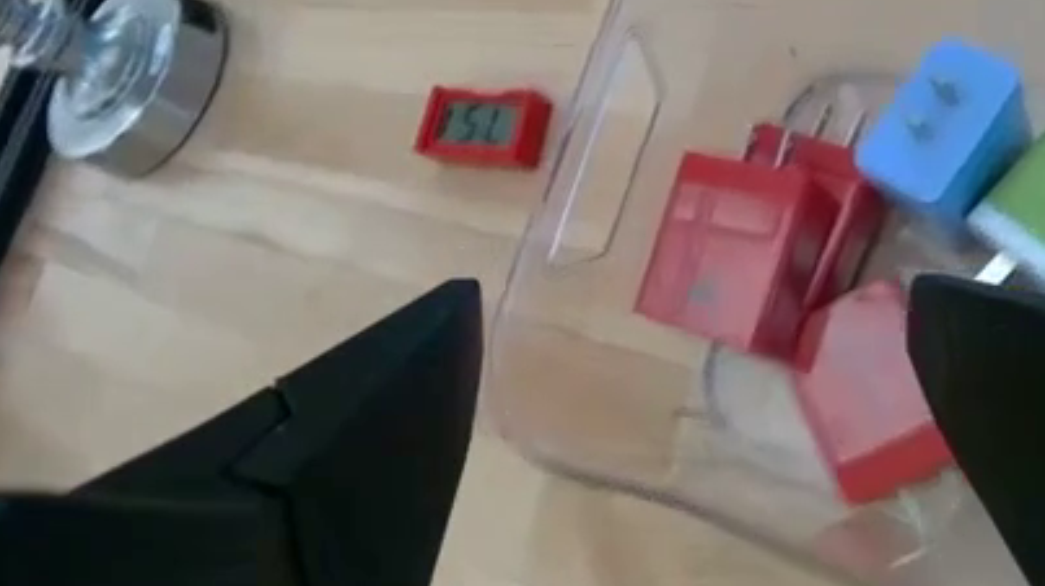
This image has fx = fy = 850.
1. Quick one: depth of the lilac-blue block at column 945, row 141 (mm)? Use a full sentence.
The lilac-blue block at column 945, row 141 sits 233 mm from the camera.
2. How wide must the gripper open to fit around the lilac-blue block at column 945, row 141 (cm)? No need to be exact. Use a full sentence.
The width across the lilac-blue block at column 945, row 141 works out to 4 cm.
